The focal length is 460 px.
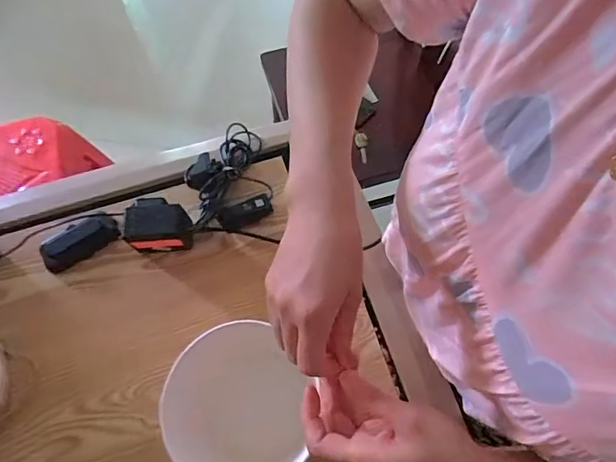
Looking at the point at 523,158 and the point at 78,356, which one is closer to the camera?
the point at 523,158

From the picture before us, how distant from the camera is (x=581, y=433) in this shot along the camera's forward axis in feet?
0.848

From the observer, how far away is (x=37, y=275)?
660mm

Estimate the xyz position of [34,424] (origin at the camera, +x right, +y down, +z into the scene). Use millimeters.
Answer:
(-346, 245, 583)

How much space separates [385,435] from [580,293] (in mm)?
154

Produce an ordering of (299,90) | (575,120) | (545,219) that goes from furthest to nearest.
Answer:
1. (299,90)
2. (545,219)
3. (575,120)

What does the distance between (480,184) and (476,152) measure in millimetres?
20

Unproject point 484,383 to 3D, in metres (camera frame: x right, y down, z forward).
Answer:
(0.122, 0.105, 0.318)

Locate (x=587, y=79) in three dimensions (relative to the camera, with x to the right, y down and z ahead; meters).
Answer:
(0.133, -0.072, 0.219)

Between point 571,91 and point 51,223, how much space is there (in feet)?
2.254

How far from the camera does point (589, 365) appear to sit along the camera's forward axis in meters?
0.248

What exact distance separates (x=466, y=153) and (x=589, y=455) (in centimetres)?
18.6

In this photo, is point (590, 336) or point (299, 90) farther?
point (299, 90)

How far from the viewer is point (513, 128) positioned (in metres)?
0.254

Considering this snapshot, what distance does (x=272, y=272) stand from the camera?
0.342 meters

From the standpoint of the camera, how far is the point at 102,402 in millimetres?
594

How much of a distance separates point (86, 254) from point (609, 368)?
2.118 ft

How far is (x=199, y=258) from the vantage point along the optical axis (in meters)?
0.662

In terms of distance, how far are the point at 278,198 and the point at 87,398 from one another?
0.370m

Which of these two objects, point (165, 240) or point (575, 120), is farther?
point (165, 240)

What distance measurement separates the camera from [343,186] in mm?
331

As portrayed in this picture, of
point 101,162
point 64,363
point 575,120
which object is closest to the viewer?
point 575,120

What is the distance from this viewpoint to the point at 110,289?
64.8cm
